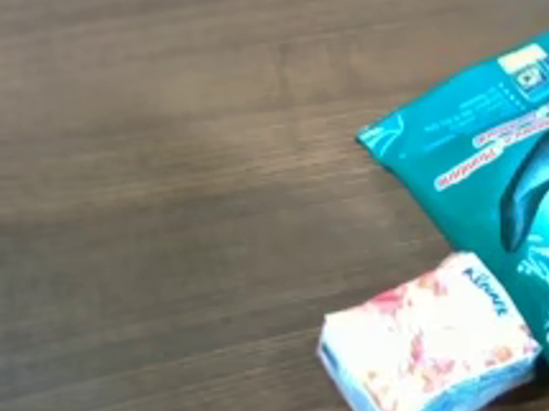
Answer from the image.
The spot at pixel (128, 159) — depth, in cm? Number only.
41.2
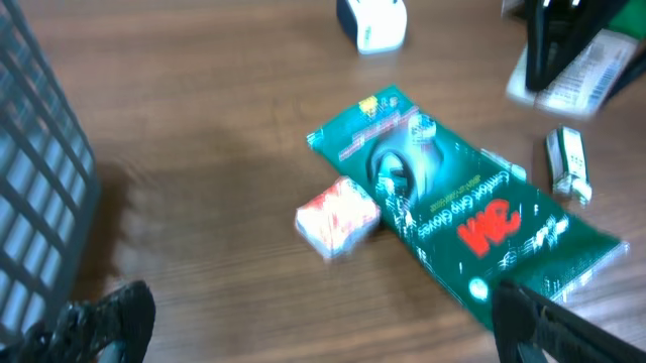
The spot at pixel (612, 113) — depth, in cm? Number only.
48.5
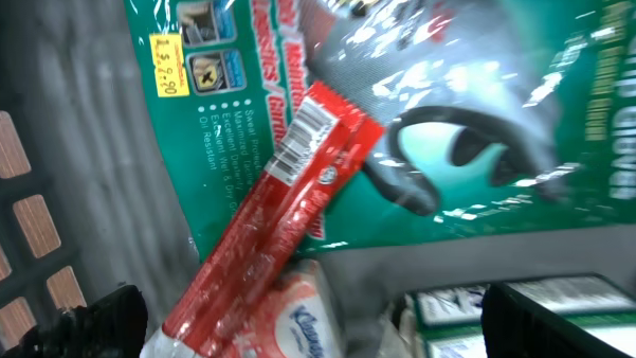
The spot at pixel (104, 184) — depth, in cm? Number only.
15.1
